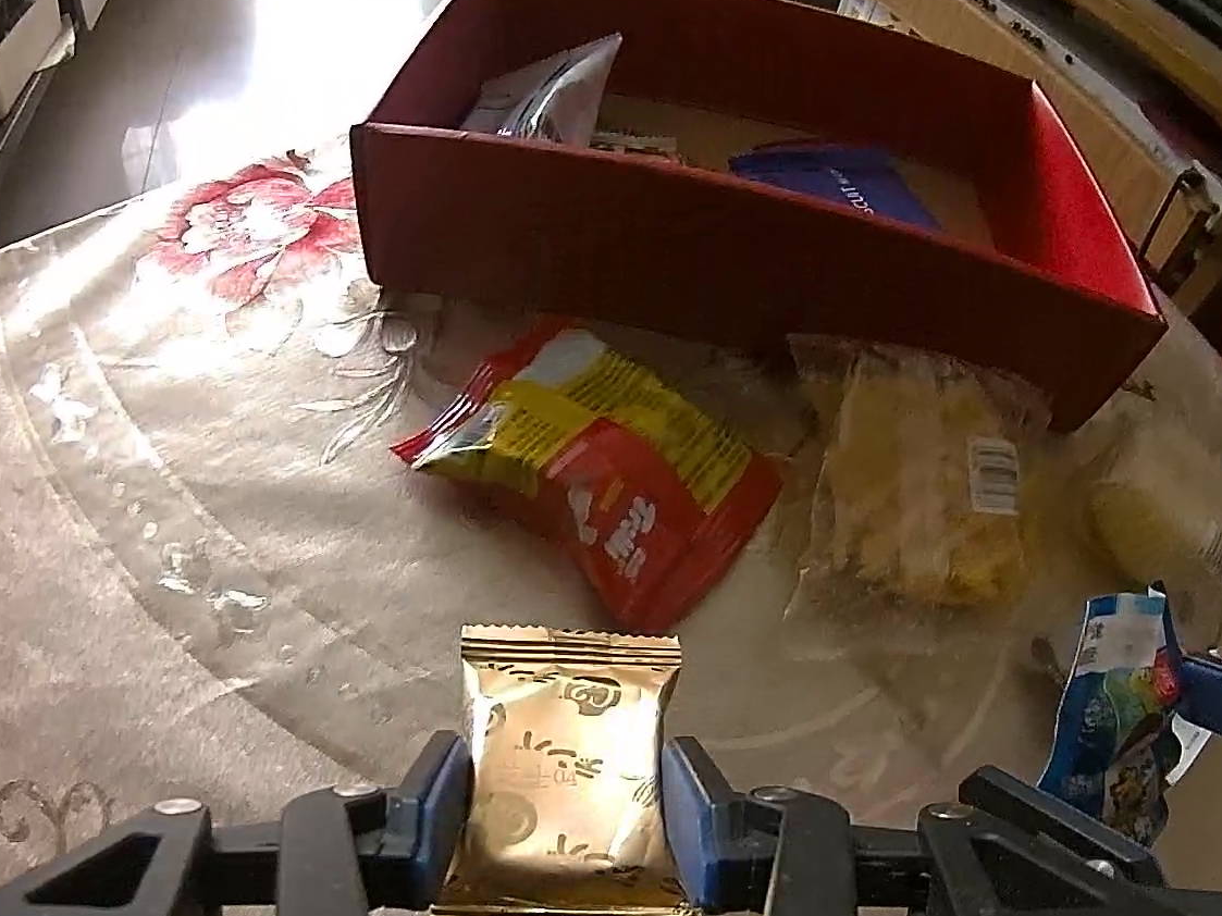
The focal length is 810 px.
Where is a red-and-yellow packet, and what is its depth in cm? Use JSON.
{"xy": [591, 450], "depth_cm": 21.0}
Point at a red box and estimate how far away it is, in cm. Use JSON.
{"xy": [1038, 288], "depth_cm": 21.3}
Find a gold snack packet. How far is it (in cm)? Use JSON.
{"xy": [560, 857], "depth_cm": 13.0}
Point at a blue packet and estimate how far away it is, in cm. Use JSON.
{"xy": [1116, 750], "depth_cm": 13.9}
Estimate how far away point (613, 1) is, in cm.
30.3
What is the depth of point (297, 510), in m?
0.223
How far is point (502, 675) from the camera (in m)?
0.148
